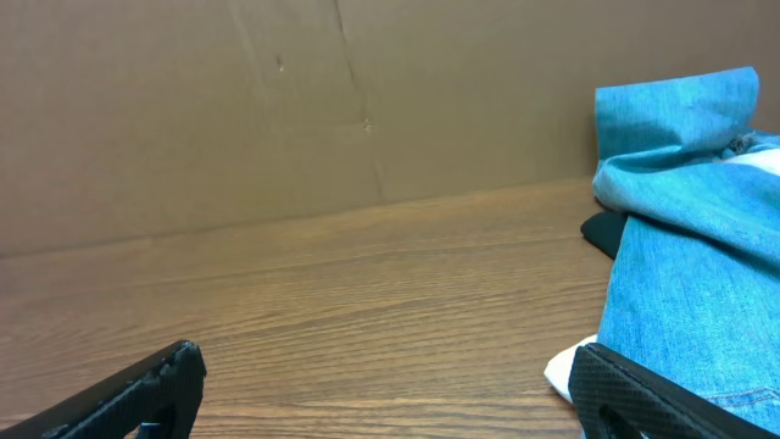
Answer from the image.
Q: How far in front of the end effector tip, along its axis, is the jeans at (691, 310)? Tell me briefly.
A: Along the tool axis, the jeans at (691, 310) sits beyond the tool tip by 16.7 cm.
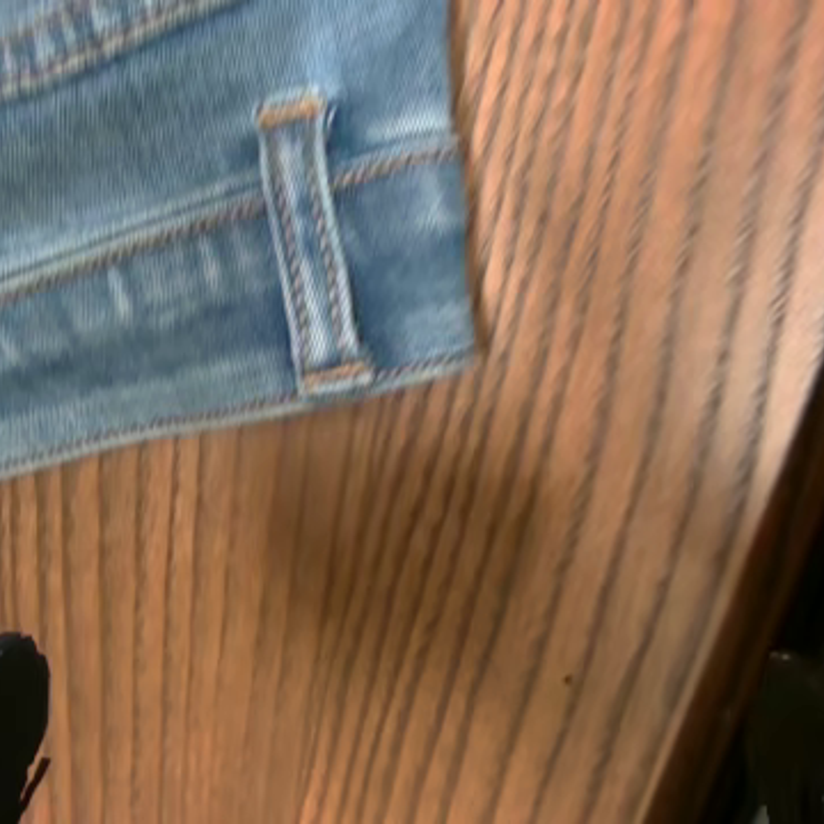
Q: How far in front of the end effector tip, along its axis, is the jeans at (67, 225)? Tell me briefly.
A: Along the tool axis, the jeans at (67, 225) sits beyond the tool tip by 6.6 cm.
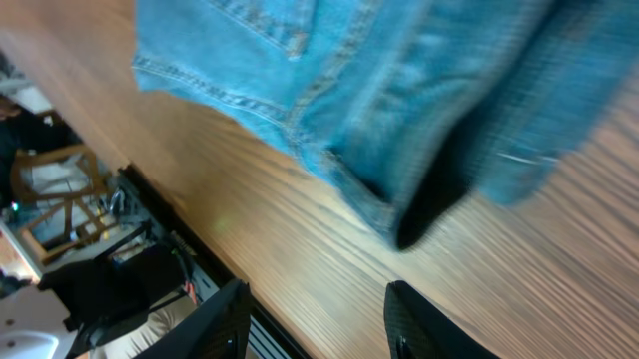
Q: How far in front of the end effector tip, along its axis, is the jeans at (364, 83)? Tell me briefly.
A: Along the tool axis, the jeans at (364, 83) sits beyond the tool tip by 15.0 cm.
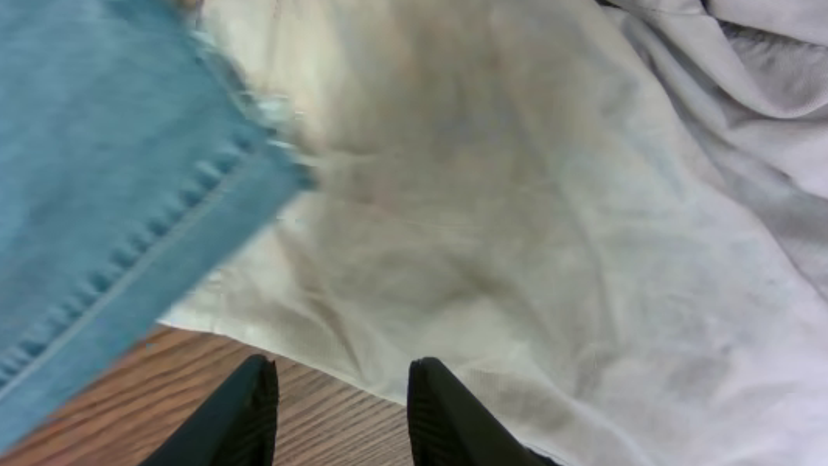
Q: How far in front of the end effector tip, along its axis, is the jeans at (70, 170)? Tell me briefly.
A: Along the tool axis, the jeans at (70, 170) sits beyond the tool tip by 10.6 cm.
